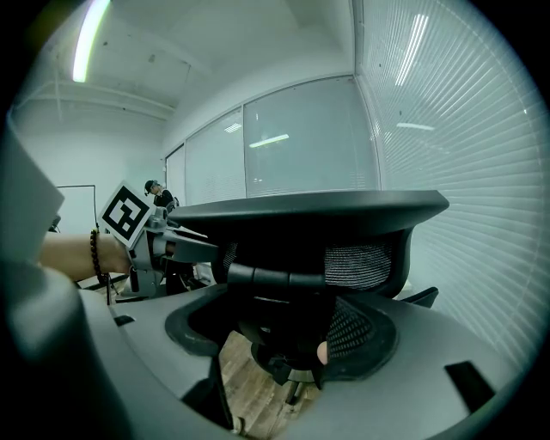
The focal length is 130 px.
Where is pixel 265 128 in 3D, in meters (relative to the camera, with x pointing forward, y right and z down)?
(1.236, -0.109, -0.990)

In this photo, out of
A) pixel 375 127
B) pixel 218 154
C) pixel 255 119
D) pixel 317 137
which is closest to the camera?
pixel 375 127

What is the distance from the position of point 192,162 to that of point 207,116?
0.787 m

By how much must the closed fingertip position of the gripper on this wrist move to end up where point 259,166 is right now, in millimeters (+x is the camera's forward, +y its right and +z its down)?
(1213, -174, -624)

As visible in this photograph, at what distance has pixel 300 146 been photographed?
112.0 centimetres

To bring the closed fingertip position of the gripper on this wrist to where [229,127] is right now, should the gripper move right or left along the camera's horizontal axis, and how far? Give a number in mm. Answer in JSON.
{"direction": "left", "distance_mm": 604}

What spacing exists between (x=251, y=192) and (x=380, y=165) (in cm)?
124.5

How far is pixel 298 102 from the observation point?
1.059 metres

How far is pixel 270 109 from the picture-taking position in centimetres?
118.7

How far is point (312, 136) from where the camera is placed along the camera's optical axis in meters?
1.063

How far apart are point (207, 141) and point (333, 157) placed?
1736mm

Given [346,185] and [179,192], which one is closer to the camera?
[346,185]

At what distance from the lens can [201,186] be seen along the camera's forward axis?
1.744 metres

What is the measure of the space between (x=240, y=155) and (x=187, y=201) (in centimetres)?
127.3

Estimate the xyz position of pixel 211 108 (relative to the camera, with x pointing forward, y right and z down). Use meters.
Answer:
(1.533, -1.000, -1.732)

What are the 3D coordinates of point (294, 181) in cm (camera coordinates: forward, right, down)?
(118.5, 17.2, -35.7)

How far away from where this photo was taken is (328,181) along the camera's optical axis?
3.474 feet

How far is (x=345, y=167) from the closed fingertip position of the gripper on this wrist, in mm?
1176

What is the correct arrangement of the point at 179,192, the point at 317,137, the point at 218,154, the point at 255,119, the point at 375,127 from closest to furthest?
the point at 375,127 → the point at 317,137 → the point at 255,119 → the point at 218,154 → the point at 179,192

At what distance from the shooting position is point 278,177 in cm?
124.7

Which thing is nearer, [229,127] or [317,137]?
[317,137]

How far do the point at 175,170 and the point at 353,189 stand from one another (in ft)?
9.700

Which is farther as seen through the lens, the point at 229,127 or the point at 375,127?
the point at 229,127

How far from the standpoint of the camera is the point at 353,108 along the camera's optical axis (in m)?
0.867

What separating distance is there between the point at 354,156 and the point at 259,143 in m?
0.963

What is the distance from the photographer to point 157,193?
1.776m
